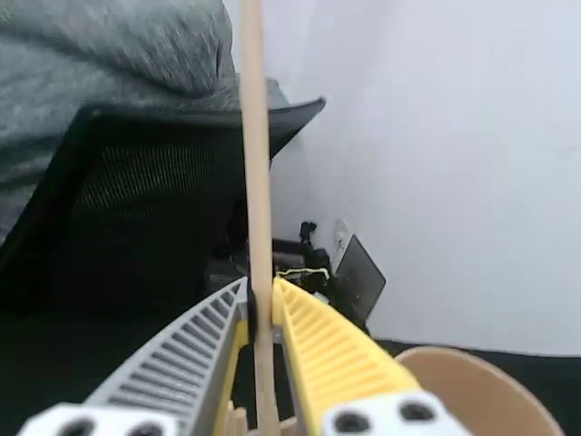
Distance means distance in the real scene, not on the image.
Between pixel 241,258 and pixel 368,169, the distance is 1.8 ft.
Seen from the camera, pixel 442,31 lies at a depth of 3.6 ft.
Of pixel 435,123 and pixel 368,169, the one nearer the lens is pixel 435,123.
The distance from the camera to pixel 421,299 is 3.3 ft.
